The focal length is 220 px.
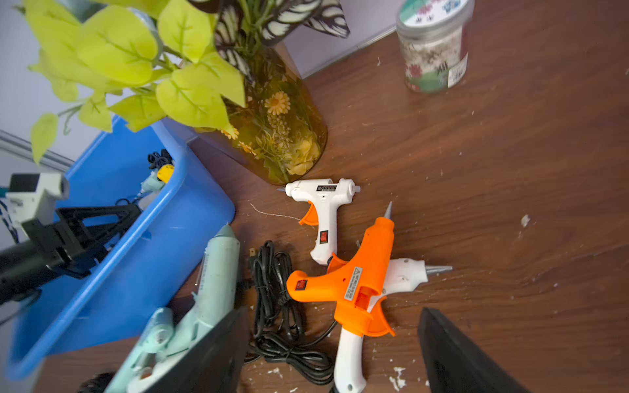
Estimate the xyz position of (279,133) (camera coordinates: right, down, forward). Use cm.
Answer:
(-6.0, -8.0, 29.0)

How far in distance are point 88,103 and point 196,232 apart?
0.192m

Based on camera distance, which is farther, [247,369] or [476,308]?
[247,369]

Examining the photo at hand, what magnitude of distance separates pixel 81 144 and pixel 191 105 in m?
0.657

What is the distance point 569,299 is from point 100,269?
0.468 metres

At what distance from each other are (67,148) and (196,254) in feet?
1.819

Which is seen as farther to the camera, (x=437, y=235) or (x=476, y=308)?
(x=437, y=235)

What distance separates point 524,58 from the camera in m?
0.279

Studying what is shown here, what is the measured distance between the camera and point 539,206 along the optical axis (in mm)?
211

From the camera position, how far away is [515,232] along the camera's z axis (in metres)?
0.210

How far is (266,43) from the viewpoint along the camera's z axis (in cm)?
18.5

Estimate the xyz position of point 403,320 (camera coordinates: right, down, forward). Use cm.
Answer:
(7.8, 11.5, 22.2)

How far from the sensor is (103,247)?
0.306 metres

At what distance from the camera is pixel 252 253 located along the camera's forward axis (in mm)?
322

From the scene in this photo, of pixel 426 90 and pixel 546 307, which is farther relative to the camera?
pixel 426 90

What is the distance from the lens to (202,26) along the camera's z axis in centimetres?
15.0

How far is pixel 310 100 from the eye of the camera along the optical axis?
0.326 meters

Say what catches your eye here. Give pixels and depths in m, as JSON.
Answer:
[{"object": "orange glue gun", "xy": [360, 272], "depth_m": 0.203}]
